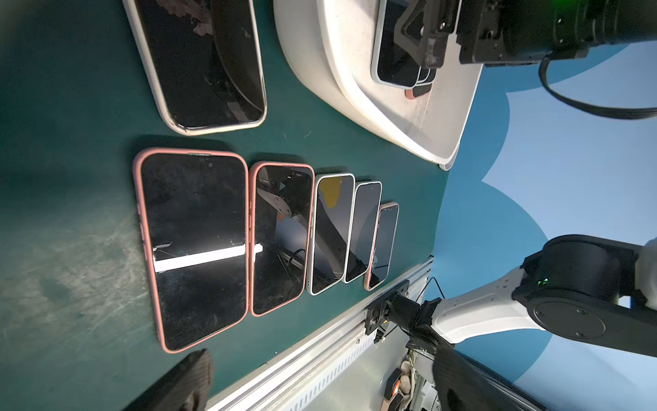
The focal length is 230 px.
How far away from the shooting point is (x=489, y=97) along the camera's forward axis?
2.027 feet

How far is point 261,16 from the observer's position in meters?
0.176

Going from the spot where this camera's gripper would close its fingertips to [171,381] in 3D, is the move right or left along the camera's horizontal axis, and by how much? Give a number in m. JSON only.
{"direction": "left", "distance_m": 0.048}

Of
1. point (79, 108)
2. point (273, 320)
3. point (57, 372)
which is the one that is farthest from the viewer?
point (273, 320)

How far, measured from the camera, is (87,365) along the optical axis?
0.494 feet

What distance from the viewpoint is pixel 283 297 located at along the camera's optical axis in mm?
263

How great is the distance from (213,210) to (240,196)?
0.024m

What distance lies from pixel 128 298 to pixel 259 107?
0.525ft

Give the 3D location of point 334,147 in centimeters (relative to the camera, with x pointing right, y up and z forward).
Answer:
(1.3, 8.3, 27.4)

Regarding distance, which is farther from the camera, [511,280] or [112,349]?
[511,280]

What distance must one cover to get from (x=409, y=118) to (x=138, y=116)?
36.7 cm

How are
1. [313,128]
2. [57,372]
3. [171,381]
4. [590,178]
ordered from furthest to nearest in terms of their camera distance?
[590,178], [313,128], [57,372], [171,381]

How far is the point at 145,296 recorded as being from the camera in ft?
0.544

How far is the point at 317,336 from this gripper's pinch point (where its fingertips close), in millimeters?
285

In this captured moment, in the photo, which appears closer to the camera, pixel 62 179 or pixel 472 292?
pixel 62 179

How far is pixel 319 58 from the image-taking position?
0.513 ft

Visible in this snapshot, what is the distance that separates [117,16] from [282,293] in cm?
23.3

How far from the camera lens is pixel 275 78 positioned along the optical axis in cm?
19.7

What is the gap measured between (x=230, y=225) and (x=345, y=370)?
0.408m

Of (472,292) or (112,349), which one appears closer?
(112,349)

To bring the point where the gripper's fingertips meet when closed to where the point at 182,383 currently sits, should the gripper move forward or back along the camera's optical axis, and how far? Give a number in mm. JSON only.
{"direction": "back", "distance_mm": 22}

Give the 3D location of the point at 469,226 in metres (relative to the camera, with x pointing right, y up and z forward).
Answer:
(0.440, -0.012, 0.693)

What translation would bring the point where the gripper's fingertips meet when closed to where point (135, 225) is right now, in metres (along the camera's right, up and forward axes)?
(-0.124, 0.049, 0.056)

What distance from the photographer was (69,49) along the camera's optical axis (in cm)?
11.3

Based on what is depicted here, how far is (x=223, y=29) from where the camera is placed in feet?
0.500

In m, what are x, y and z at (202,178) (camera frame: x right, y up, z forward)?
(-0.088, 0.030, 0.167)

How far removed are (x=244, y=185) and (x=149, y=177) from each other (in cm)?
6.5
